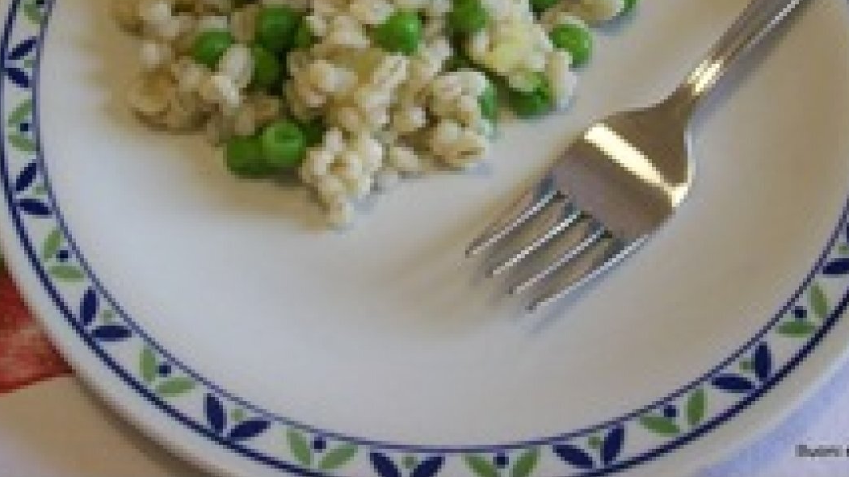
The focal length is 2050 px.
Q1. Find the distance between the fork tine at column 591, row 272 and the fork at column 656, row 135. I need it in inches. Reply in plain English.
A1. Straight line: 1.8 inches.

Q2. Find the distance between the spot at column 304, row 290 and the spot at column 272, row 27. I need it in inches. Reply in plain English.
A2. Straight line: 2.8 inches.

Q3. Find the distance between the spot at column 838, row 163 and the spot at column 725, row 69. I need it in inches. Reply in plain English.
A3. Straight line: 1.6 inches.

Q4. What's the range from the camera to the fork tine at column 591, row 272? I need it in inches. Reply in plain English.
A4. Roughly 19.2 inches.

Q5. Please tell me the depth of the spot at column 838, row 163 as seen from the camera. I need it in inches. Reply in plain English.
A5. Looks like 19.9 inches.

